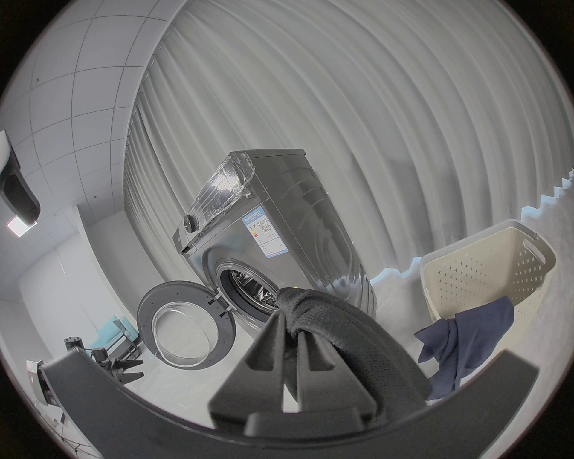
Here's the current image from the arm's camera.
### depth from camera for point (386,126)
525 mm

### depth from camera for point (322,189)
587 mm

### depth from camera for point (270,280)
418 mm

### depth from camera for point (290,245)
321 mm

### depth from camera for point (149,253)
2872 mm

### depth from camera for point (336,106)
574 mm

### Let me know the depth of point (206,269).
584 mm

